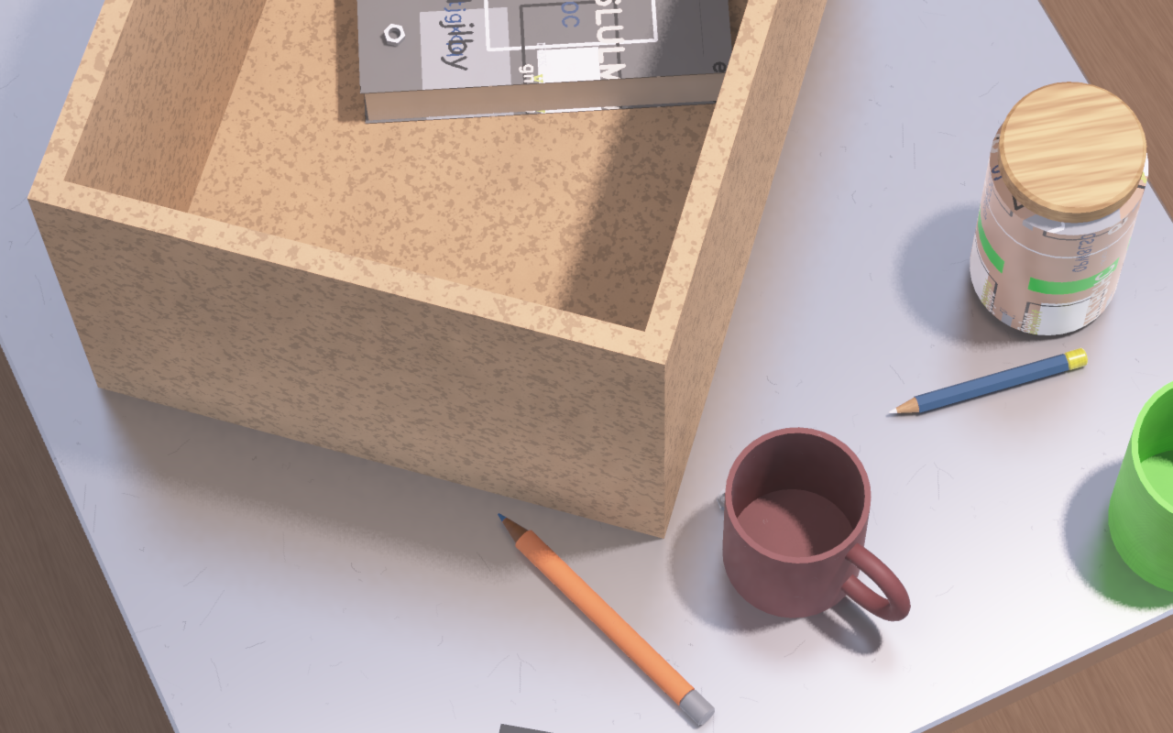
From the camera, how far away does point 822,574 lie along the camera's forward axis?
1.69 meters

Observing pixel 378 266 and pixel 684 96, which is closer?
pixel 378 266

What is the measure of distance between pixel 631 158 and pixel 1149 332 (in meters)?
0.28

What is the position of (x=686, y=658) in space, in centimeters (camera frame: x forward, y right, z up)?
(173.8, 4.9, -14.4)

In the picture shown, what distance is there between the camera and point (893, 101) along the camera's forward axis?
1.86m

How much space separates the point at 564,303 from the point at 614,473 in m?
0.14

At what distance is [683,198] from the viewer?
1834 mm

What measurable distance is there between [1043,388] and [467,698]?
13.08 inches

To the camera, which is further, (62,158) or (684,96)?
(684,96)

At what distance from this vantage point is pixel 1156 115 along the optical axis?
2.58m

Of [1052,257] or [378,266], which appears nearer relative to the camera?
[378,266]

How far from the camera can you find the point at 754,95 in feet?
5.39

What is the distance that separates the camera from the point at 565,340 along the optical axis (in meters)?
1.57

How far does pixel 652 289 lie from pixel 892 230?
0.423 feet

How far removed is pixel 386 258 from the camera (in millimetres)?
1823

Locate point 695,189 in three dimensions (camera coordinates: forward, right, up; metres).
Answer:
(1.595, 0.049, 0.080)

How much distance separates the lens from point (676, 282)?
1576 mm
